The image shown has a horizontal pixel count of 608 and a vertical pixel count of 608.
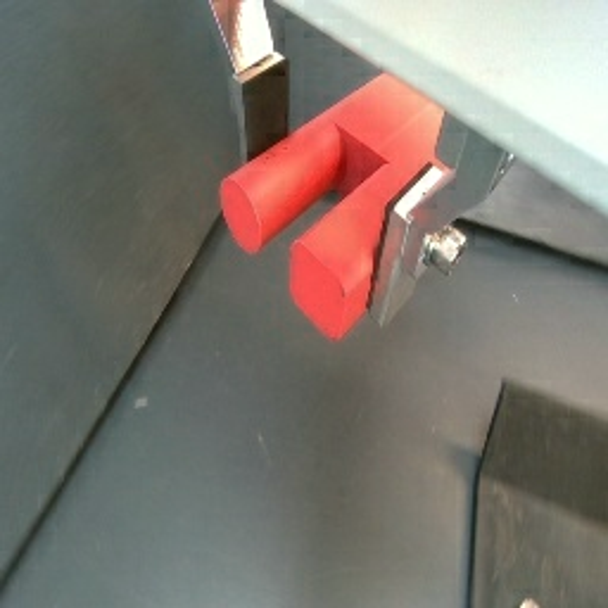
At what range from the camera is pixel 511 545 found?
0.589ft

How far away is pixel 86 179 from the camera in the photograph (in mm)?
224

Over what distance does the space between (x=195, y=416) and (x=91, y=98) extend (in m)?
0.163

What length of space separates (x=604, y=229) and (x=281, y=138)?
24.2 centimetres

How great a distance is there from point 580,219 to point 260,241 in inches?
9.69

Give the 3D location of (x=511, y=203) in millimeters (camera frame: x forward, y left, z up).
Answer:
(274, -159, 58)

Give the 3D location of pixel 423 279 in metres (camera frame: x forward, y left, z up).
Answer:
(0.269, -0.092, 0.015)

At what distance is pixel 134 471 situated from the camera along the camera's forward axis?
8.09 inches

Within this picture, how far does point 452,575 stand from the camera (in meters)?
0.180

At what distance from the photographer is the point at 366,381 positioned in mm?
230

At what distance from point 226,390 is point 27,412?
0.103 m

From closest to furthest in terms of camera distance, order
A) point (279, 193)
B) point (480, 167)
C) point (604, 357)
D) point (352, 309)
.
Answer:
point (480, 167)
point (352, 309)
point (279, 193)
point (604, 357)

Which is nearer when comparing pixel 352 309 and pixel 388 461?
pixel 352 309

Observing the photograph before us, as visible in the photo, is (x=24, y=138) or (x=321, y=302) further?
(x=24, y=138)

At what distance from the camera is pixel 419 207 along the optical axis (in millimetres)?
109

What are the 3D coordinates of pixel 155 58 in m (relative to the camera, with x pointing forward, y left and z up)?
(0.267, 0.102, 0.135)

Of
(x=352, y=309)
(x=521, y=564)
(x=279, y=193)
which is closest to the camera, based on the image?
(x=352, y=309)

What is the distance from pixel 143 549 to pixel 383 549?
0.121 meters

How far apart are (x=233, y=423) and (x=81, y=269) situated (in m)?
0.112

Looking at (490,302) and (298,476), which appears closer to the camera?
(298,476)

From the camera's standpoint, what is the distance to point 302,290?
0.455 feet

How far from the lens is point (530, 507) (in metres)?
0.187

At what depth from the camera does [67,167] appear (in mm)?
217
